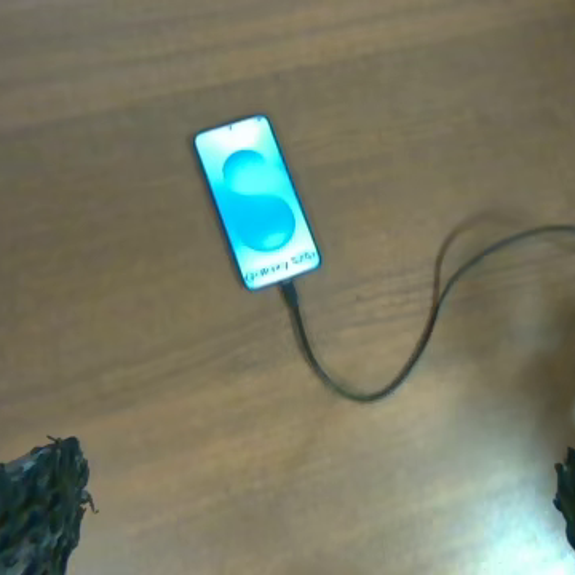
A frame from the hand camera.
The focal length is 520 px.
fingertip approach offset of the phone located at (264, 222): 39 cm
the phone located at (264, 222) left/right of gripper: left
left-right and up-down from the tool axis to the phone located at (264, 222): left: 6 cm and down: 9 cm
